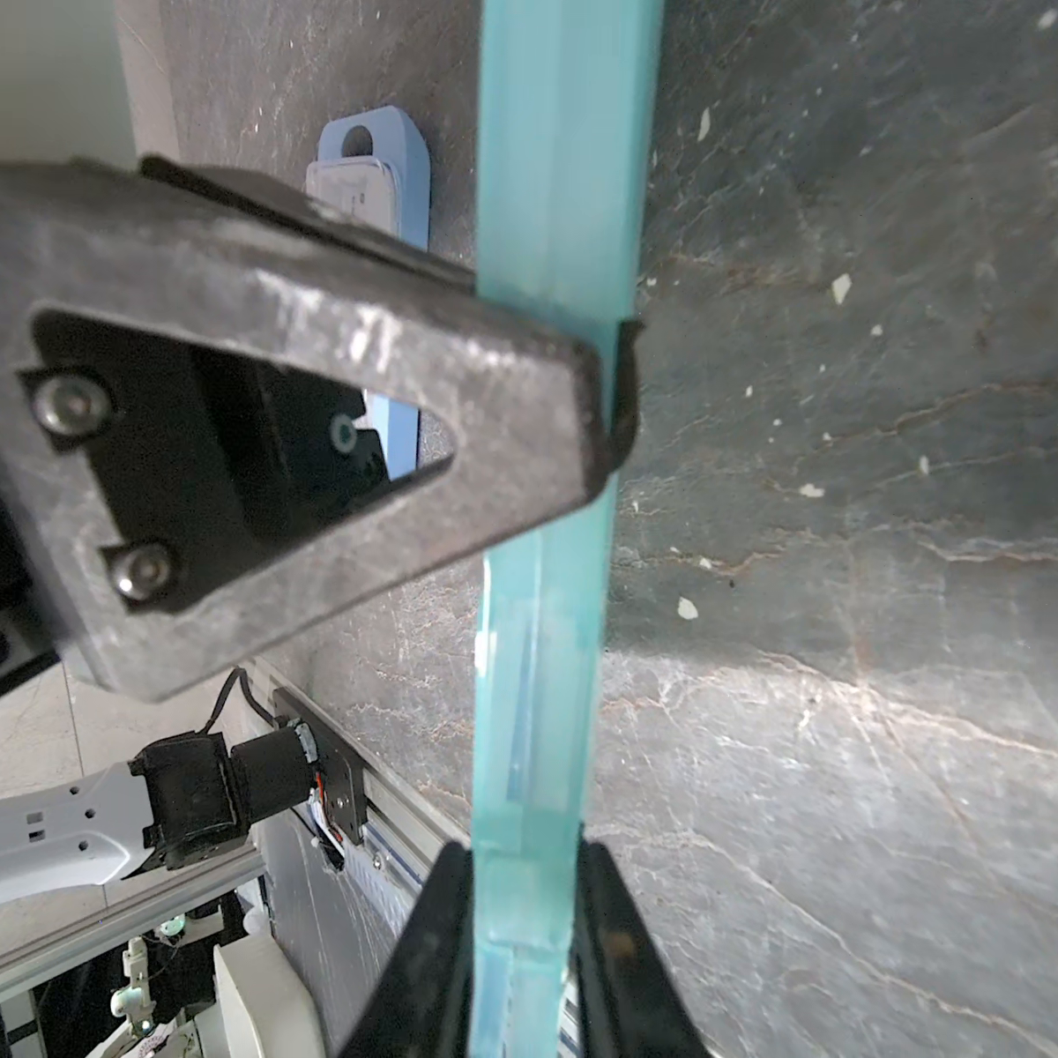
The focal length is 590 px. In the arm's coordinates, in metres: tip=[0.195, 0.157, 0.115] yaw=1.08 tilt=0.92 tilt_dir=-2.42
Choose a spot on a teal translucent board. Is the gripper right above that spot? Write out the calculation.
Teal translucent board: at (565, 53)
Going straight down, the gripper lands at: (535, 868)
Error right in the picture ≈ 0.015 m
Error up in the picture ≈ 0.101 m
Picture right, in the arm's axes = (cos(yaw), sin(yaw)) = (cos(1.08), sin(1.08)) = (0.471, 0.882)
Picture up, in the arm's axes = (-sin(yaw), cos(yaw)) = (-0.882, 0.471)
Move = error right · picture right + error up · picture up = 0.015 · (0.471, 0.882) + 0.101 · (-0.882, 0.471) = (-0.082, 0.061) m
Target = tip + move = (0.195, 0.157) + (-0.082, 0.061) = (0.113, 0.218) m
Distance to move = √((-0.082)² + 0.061²) = 0.102 m
Lined up (within 0.02 m)? 0.102 ≥ 0.02, so no
